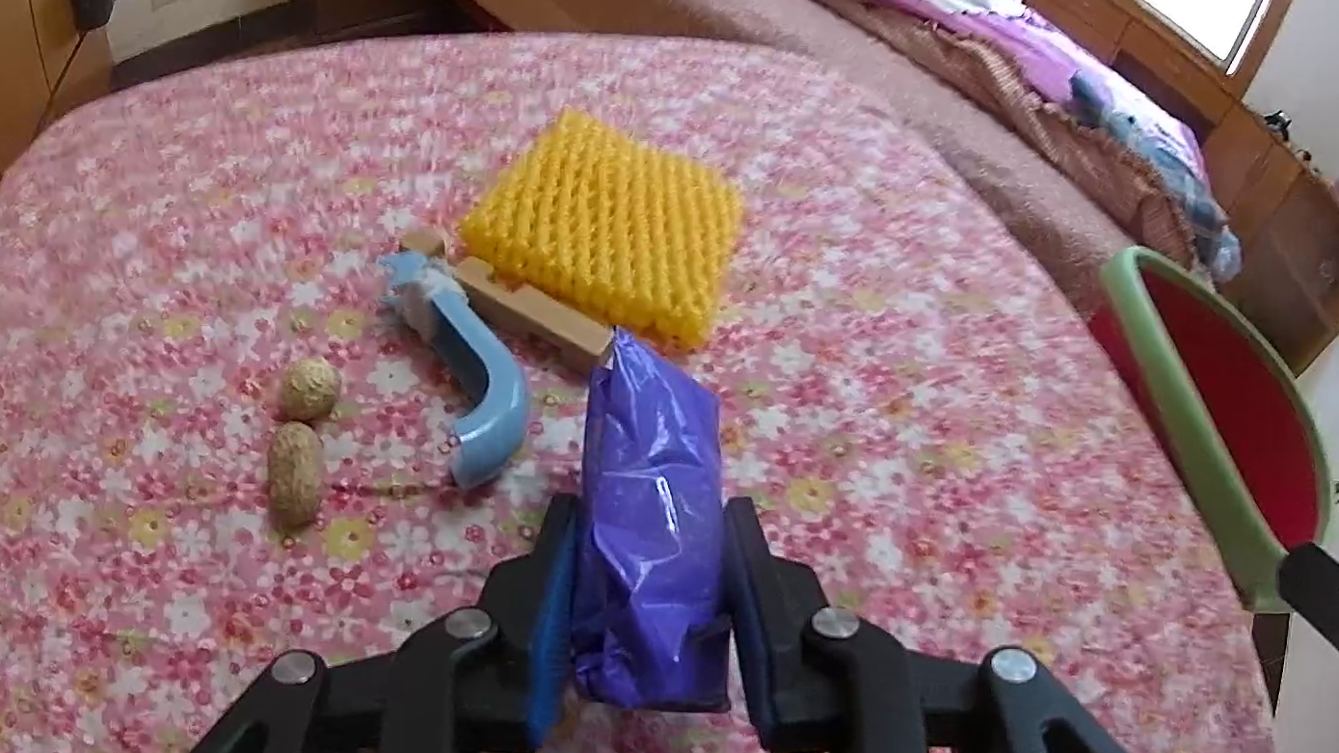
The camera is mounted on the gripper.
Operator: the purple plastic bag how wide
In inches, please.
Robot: around 1.0 inches
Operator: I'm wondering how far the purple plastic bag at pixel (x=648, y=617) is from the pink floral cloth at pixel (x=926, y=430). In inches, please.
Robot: around 4.9 inches
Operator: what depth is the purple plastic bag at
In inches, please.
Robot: around 3.6 inches
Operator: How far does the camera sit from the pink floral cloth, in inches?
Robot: around 7.0 inches
